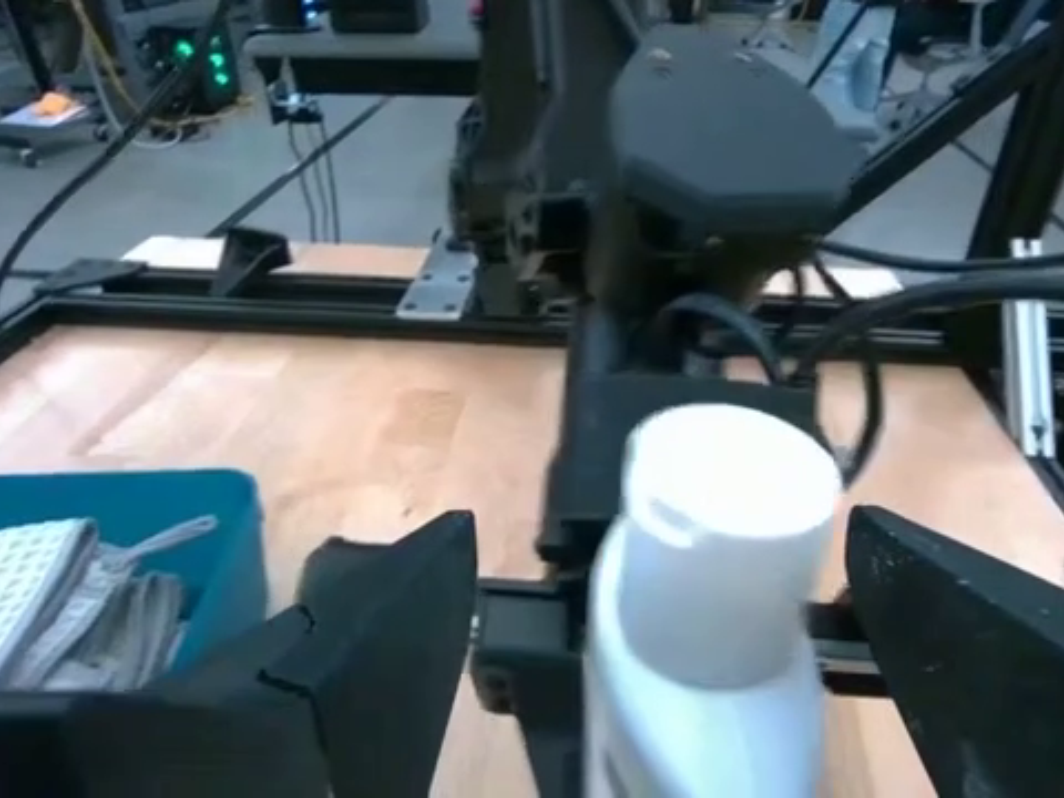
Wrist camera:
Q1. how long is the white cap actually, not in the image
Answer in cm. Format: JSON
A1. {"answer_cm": 3.8}

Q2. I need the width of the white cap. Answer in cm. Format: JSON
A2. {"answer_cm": 2.5}

